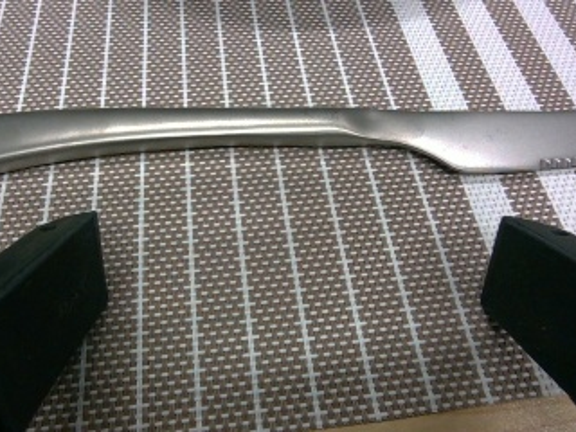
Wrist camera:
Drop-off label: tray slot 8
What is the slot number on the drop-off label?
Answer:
Slot 8
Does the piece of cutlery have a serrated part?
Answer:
Yes, it does.
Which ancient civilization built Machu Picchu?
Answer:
The Inca
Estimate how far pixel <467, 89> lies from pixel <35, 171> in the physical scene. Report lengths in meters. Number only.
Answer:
0.135
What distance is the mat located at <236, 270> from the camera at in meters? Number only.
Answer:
0.099
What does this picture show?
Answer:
A metal table knife lies across a brown and white woven striped surface, with two dark gripper fingers at the left and right edges.
